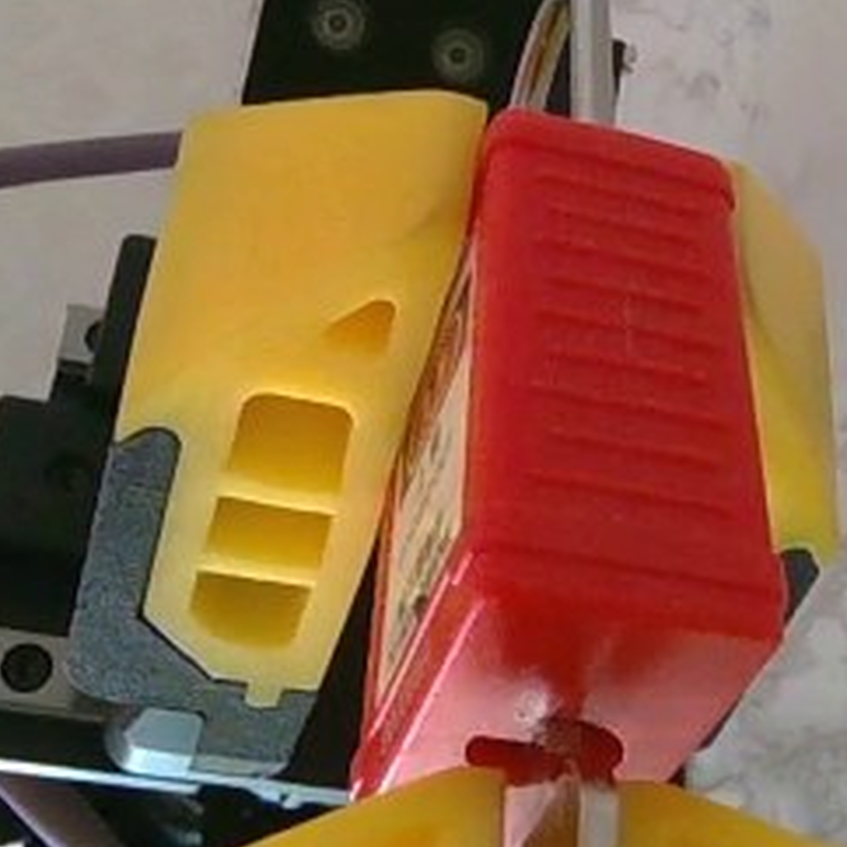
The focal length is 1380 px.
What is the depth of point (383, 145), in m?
0.115
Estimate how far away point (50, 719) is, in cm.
16.3
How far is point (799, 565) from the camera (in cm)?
13.3
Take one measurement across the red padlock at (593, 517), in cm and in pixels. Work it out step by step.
True size ~ 5.1 cm
Edge pixels: (538, 825), (662, 143)
Size in pixels = sqrt((662 - 538)**2 + (825 - 143)**2) = 693 px
